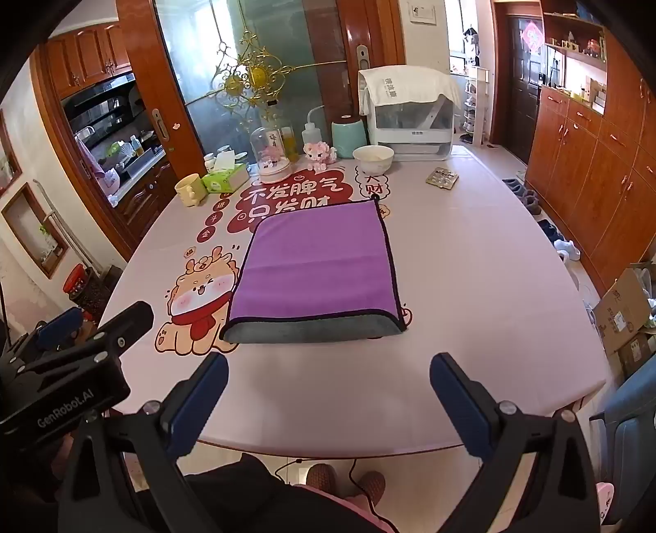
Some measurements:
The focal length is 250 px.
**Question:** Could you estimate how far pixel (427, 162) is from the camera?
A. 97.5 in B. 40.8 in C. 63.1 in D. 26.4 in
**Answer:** D

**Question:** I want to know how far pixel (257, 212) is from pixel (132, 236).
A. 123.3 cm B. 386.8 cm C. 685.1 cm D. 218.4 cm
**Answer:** A

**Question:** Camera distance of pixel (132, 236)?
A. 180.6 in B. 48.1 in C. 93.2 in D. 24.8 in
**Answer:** B

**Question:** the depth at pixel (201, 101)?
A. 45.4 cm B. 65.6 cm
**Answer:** B

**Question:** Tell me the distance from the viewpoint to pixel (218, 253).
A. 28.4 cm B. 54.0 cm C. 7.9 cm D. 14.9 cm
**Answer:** B

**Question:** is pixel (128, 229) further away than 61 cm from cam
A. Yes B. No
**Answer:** A

